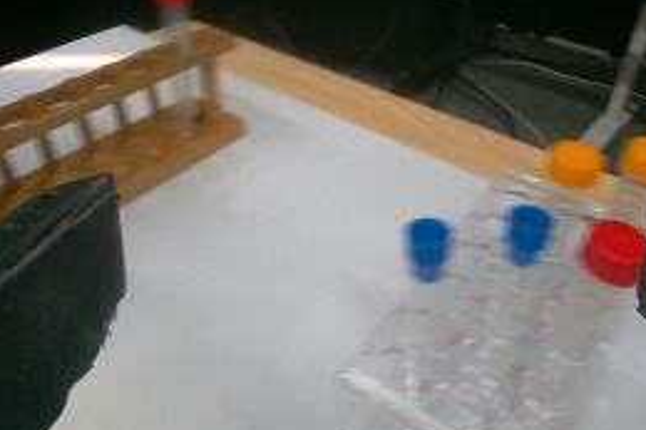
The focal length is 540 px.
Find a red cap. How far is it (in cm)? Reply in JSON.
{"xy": [617, 247], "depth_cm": 16.9}
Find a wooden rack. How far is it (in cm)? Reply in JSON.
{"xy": [155, 145], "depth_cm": 41.3}
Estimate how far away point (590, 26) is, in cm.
199.9
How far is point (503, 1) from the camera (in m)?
2.078
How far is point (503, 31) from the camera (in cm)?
219.8
